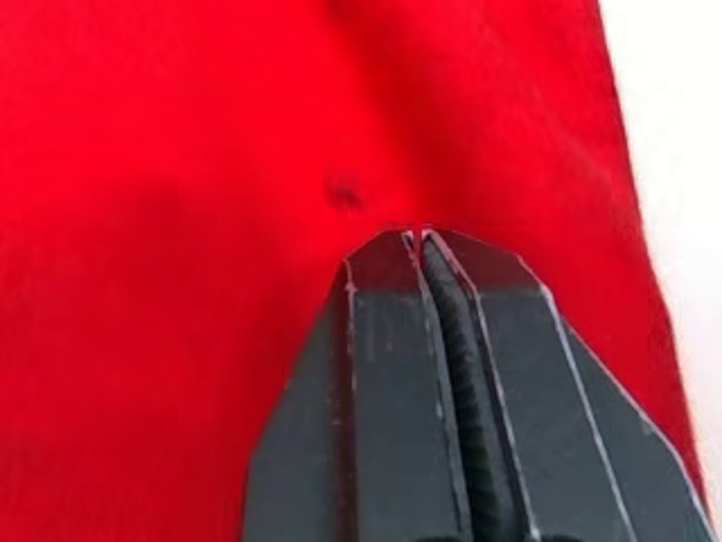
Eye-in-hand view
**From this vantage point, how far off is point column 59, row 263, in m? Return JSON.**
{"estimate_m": 0.094}

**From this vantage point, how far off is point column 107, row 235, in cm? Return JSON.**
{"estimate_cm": 9.7}

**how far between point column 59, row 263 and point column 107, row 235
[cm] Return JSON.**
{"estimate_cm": 0.6}

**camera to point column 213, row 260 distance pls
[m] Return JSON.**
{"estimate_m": 0.098}

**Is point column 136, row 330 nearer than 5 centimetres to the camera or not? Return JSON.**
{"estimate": false}

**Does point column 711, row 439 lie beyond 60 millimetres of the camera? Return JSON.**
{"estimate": true}

